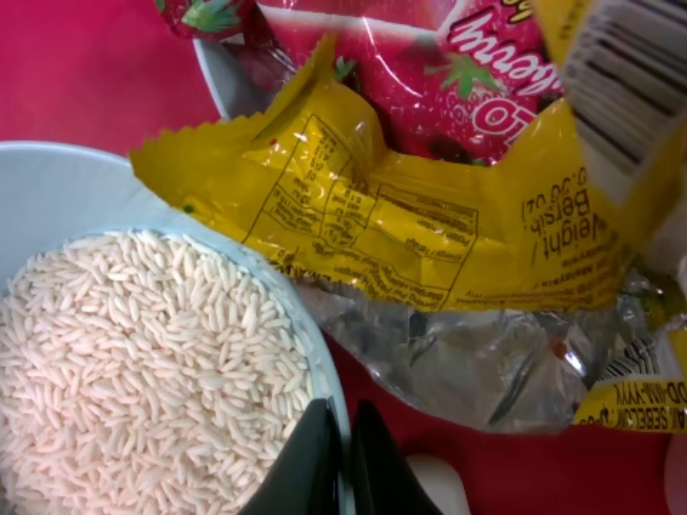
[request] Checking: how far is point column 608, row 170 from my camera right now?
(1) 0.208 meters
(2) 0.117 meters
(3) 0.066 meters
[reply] 3
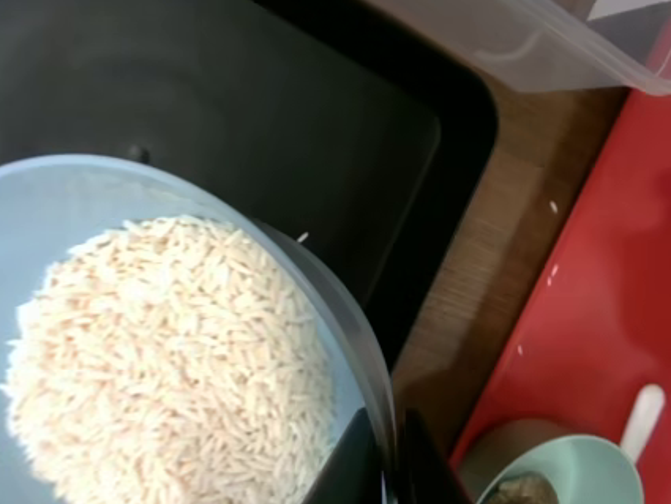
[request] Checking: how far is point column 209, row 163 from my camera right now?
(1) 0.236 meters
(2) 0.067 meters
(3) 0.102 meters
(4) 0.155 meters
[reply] 1
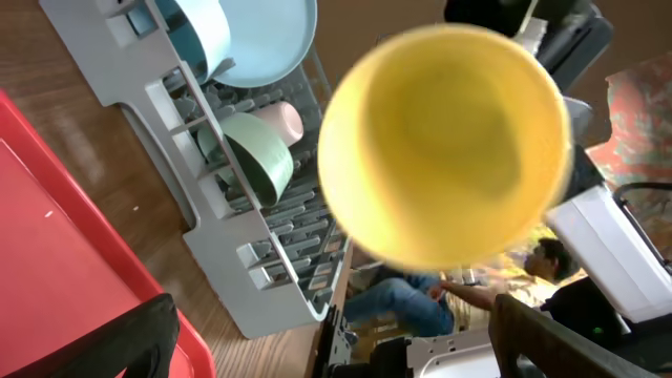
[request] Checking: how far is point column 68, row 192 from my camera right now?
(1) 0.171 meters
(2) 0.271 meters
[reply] 2
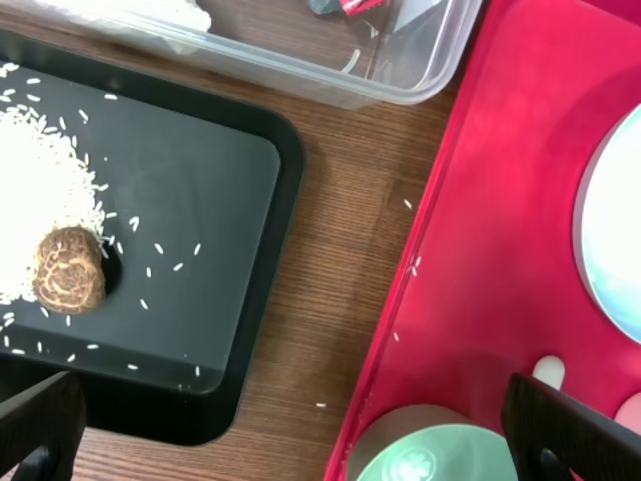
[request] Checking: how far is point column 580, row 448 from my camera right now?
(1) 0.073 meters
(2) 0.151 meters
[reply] 1
